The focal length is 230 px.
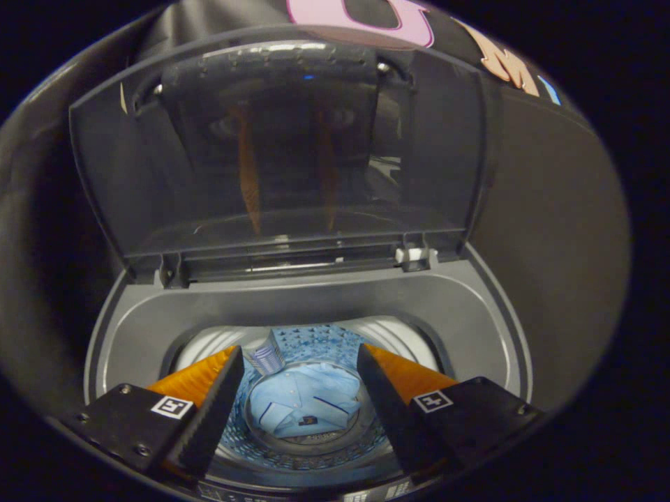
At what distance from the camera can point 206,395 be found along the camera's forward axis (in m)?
0.071

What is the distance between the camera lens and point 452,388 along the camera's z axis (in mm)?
73

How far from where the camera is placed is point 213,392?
0.246 ft

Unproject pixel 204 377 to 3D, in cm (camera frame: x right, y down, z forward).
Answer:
(-6.6, 7.7, 8.8)

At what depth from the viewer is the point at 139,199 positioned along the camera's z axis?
0.742ft

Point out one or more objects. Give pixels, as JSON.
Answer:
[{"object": "shiny metal drum", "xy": [206, 342]}]

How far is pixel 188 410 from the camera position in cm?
5.1

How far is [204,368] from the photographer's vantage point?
9.7cm

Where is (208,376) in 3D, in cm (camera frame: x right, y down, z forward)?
(-6.5, 7.7, 9.0)

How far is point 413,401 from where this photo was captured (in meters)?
0.069

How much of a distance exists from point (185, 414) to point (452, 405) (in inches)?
4.01

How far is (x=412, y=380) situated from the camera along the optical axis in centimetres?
9.4

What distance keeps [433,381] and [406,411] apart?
30 millimetres
